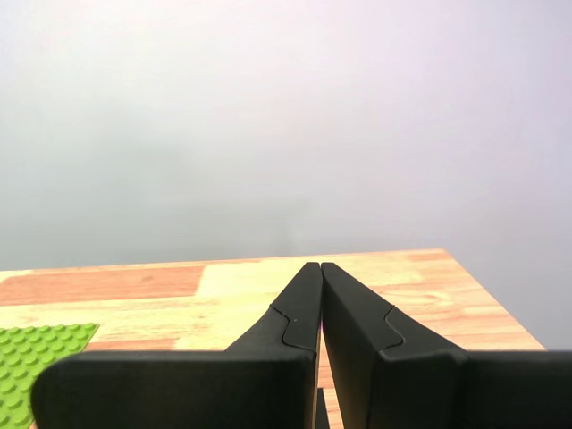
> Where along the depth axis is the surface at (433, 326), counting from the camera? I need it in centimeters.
Approx. 37.7 centimeters
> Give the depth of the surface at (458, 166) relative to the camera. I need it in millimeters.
Approx. 1025 millimeters
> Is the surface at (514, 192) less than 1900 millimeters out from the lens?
Yes
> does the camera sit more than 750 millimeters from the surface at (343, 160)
Yes
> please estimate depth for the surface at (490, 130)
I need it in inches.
Approx. 39.0 inches
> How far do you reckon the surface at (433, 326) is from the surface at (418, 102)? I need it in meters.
Approx. 0.747 meters
